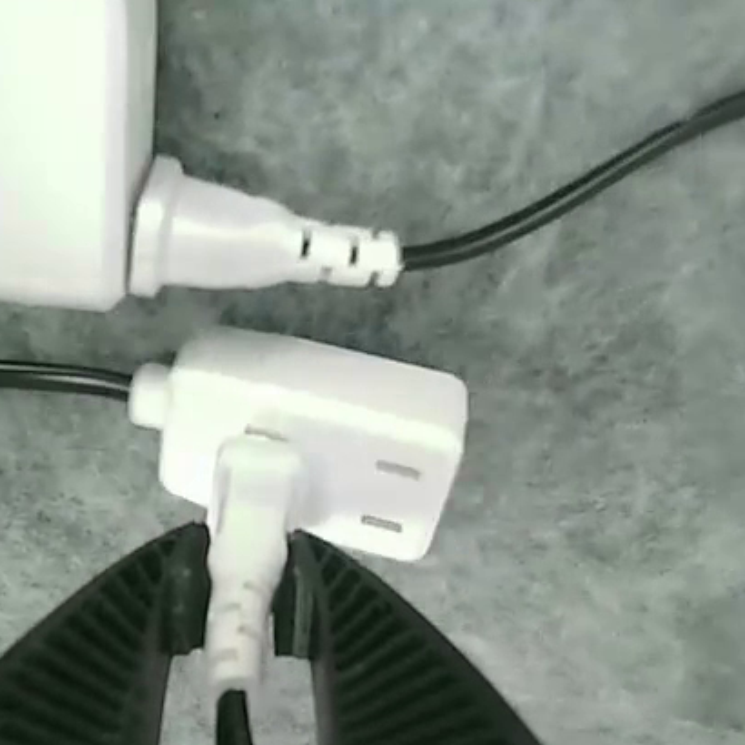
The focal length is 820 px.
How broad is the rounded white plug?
0.011 m
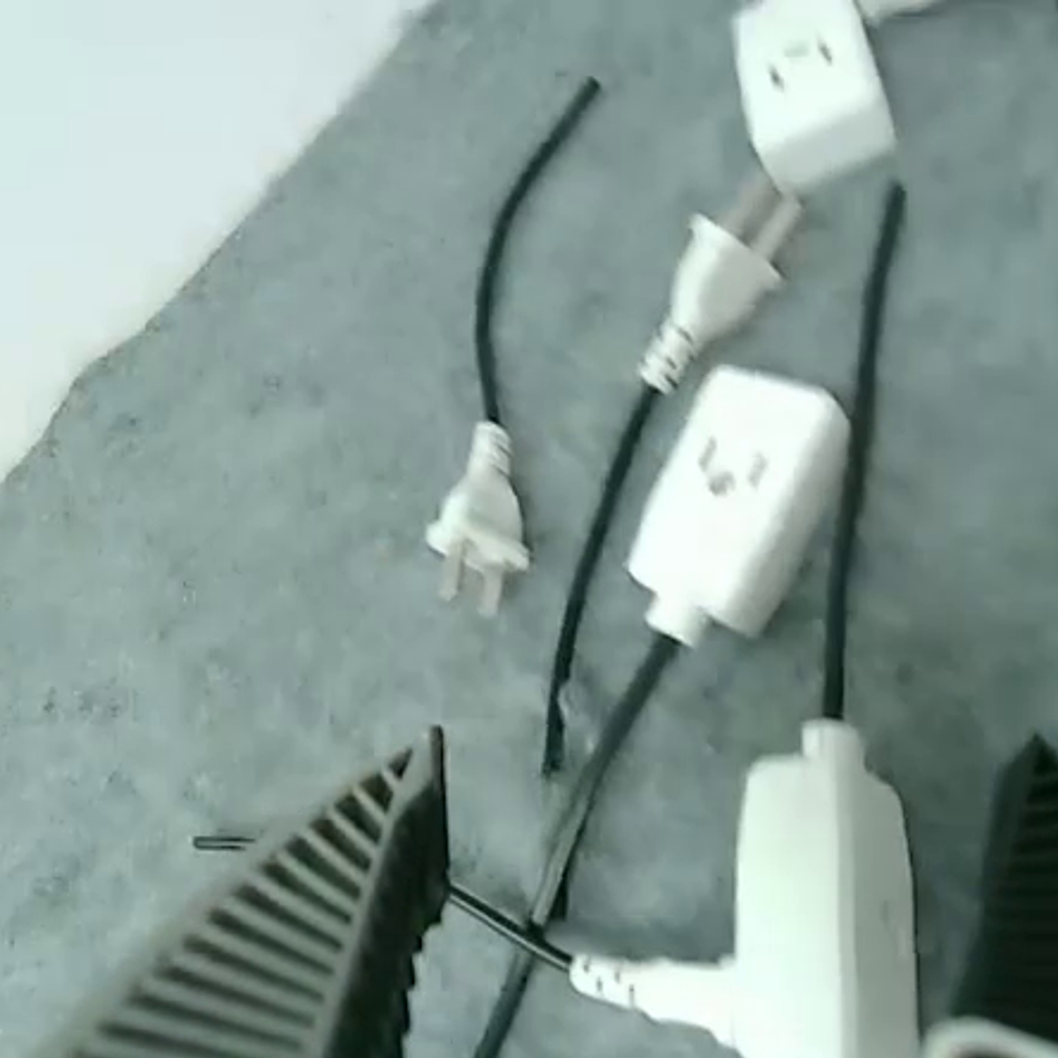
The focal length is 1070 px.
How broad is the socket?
0.034 m
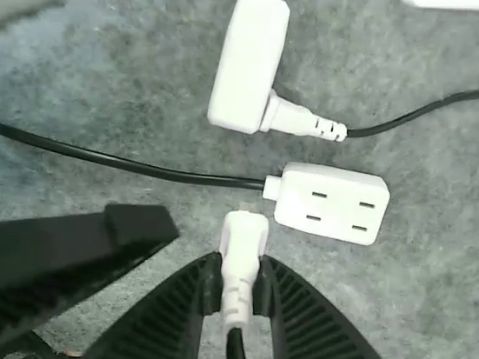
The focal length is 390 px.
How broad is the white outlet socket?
0.033 m
